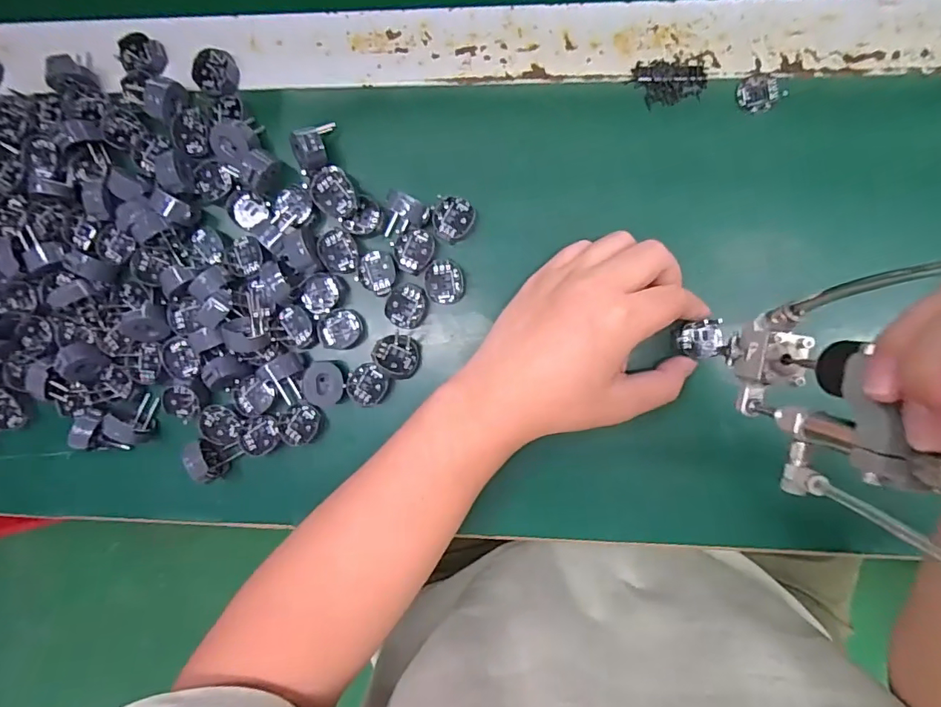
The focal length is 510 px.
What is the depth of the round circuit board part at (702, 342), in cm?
32.0
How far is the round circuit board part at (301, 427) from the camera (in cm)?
34.4
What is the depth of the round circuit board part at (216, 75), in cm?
34.1
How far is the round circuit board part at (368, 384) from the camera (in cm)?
34.0
